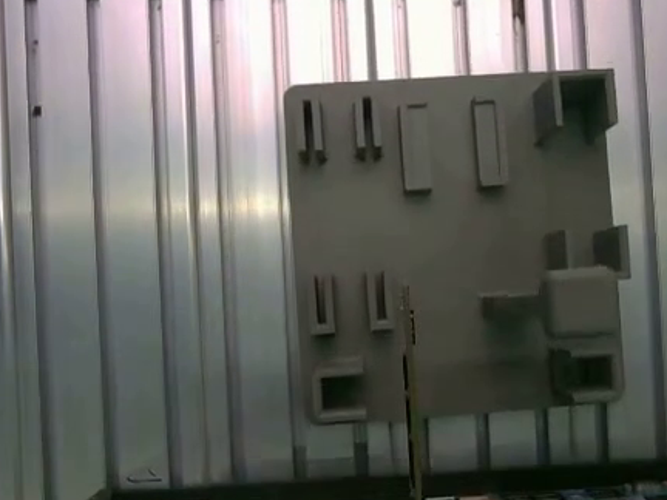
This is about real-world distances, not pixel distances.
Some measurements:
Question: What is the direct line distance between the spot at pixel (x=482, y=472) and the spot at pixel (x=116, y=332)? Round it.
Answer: 10 in

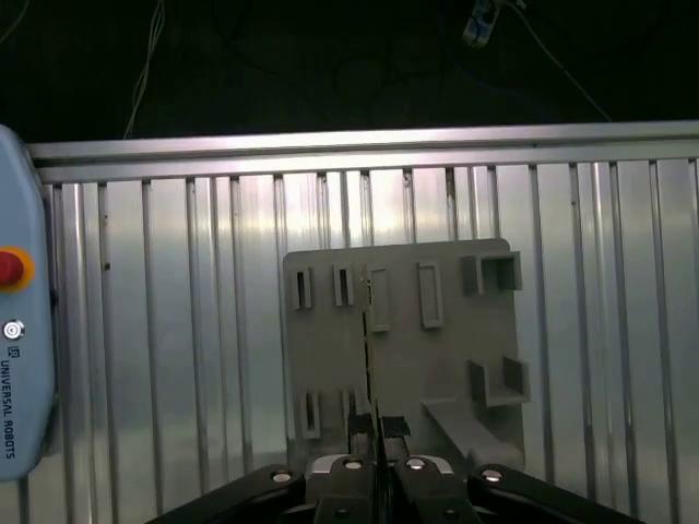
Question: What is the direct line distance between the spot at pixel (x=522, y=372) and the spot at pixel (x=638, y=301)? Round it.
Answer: 6 in

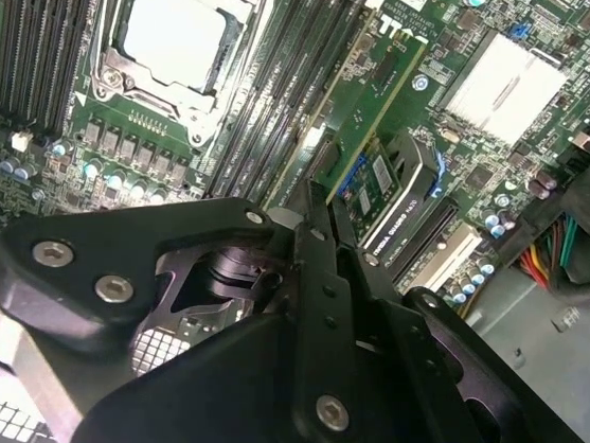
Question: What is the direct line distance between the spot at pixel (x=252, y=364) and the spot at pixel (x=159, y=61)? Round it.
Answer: 7 in

